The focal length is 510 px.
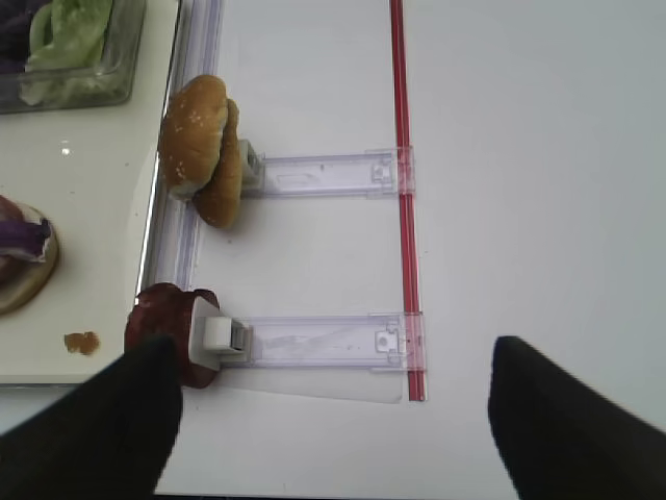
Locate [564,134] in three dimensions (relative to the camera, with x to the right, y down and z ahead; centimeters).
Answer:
(17.2, -7.5, 38.5)

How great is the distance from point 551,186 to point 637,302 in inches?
3.76

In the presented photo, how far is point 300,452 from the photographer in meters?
0.321

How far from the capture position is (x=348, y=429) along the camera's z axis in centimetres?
32.3

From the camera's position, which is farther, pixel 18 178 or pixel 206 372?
pixel 18 178

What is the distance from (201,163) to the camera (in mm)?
303

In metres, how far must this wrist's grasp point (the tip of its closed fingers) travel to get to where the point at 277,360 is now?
0.232

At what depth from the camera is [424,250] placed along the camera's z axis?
36.2cm

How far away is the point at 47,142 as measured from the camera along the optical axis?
42.7 cm

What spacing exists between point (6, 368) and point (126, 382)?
1.096ft

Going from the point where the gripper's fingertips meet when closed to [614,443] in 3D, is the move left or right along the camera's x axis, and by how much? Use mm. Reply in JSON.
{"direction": "right", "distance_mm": 41}

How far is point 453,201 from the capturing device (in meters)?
0.373

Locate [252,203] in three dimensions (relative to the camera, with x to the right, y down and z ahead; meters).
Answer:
(-0.064, -0.023, 0.389)

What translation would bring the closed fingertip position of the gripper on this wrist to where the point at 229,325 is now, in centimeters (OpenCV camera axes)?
(-6.5, 2.3, 19.1)

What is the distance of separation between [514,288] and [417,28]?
235mm

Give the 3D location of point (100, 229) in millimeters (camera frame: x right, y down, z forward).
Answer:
(-180, -4, 391)

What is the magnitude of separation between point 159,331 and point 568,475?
26.2 centimetres

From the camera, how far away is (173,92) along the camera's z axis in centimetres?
42.2

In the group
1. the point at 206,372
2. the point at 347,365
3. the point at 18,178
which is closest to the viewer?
the point at 206,372

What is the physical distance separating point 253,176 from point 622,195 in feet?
0.868

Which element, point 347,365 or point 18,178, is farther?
point 18,178

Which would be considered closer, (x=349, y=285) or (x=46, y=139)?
(x=349, y=285)

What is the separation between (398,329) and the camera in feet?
1.118

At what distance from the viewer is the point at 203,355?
30.5 cm

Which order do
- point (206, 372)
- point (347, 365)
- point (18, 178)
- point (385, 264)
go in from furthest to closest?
point (18, 178), point (385, 264), point (347, 365), point (206, 372)

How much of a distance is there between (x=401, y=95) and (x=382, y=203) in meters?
0.097

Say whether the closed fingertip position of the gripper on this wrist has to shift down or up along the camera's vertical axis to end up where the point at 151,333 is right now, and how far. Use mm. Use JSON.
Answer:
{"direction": "down", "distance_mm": 26}
